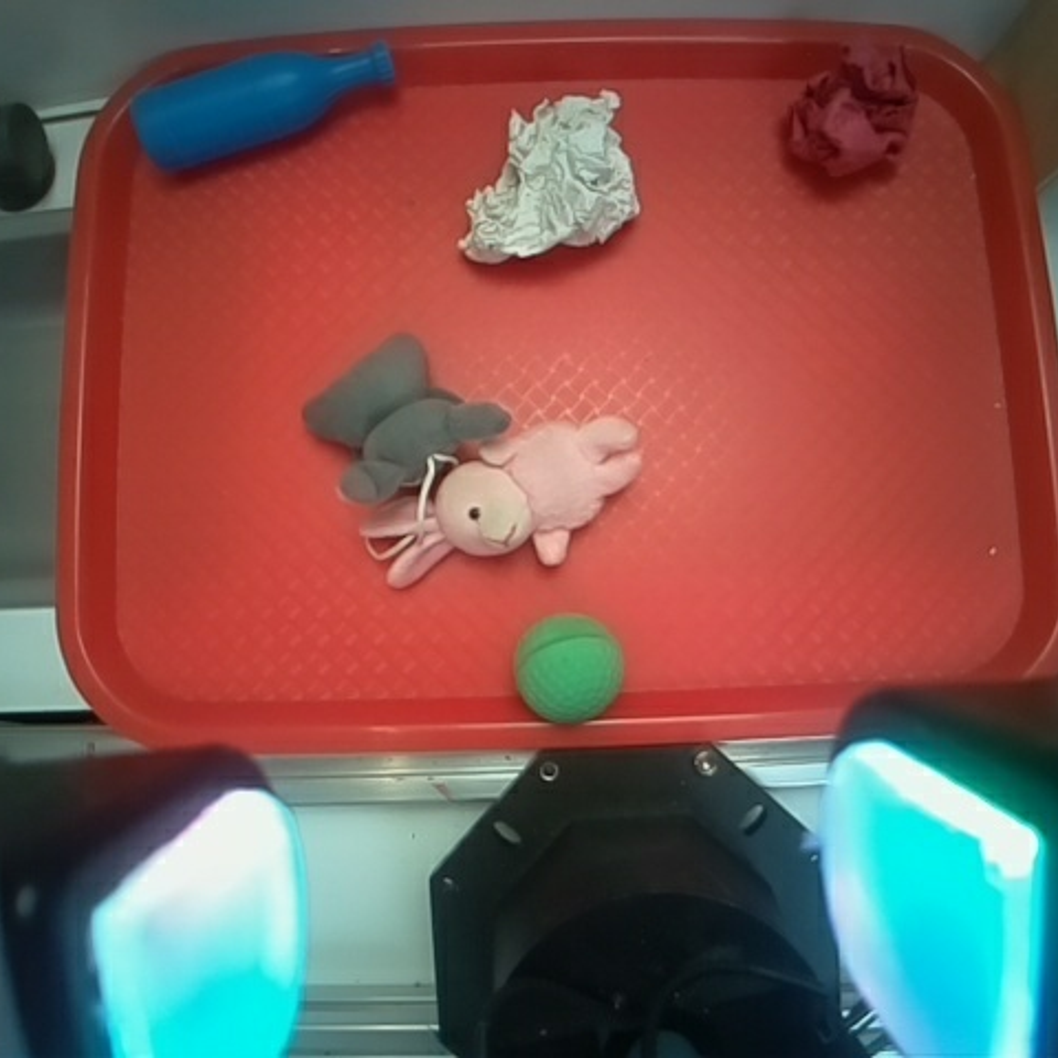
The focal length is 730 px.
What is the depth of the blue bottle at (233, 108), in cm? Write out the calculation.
Physical size ≈ 11.4 cm
Edges: (140, 138), (394, 58)
Apparent size = √((394 − 140)² + (138 − 58)²) = 266 px
Depth = focal length × physical size / apparent size = 730 × 11.4 / 266 = 31.3 cm
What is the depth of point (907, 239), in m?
0.315
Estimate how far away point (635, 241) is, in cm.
31.3
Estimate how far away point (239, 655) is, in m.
0.295
